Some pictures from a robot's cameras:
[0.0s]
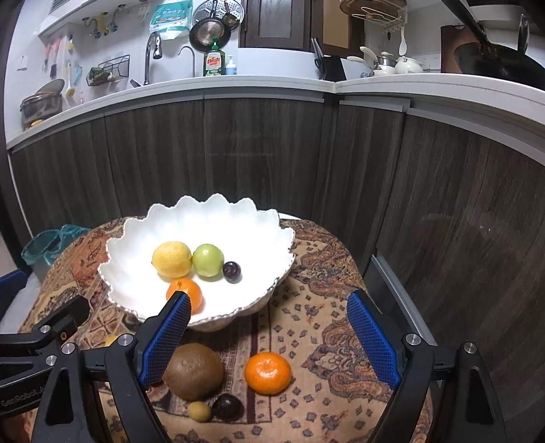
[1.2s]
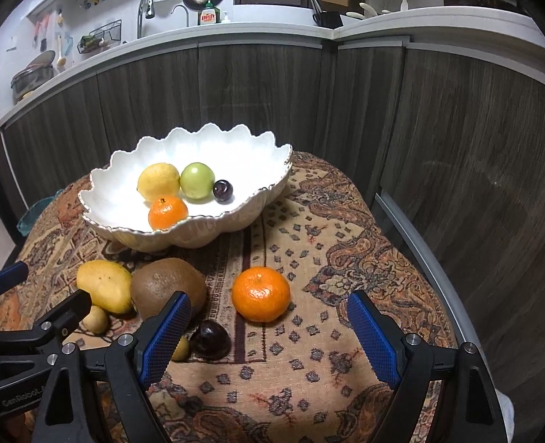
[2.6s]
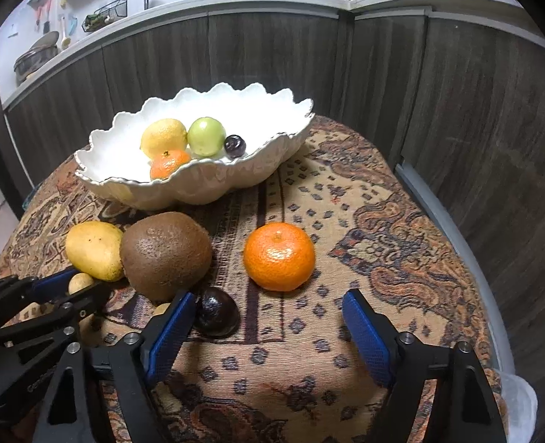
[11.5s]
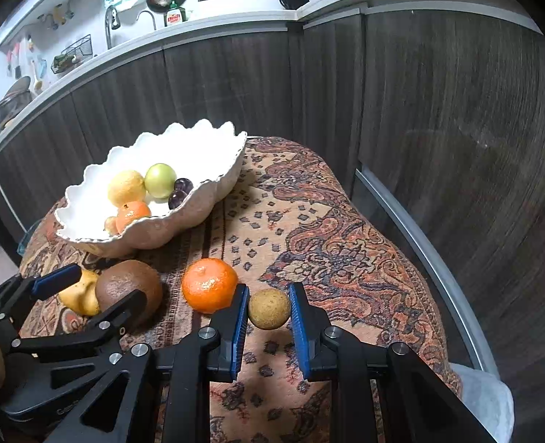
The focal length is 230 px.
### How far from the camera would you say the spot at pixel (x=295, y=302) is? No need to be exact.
About 10 cm

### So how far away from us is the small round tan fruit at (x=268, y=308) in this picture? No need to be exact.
About 10 cm

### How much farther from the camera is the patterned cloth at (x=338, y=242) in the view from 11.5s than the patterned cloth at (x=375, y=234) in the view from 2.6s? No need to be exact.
4 cm

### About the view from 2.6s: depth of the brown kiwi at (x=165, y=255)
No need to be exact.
About 12 cm

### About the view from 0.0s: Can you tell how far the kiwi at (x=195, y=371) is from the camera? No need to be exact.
About 16 cm

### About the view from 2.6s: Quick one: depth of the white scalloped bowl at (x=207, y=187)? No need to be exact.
About 16 cm

